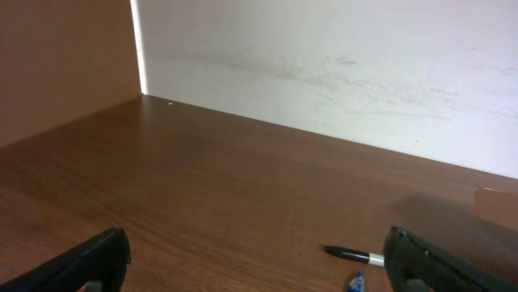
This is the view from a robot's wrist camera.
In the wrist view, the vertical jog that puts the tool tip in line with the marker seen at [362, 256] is 18.0 cm down.
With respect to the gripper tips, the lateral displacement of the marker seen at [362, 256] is 12.1 cm to the right.
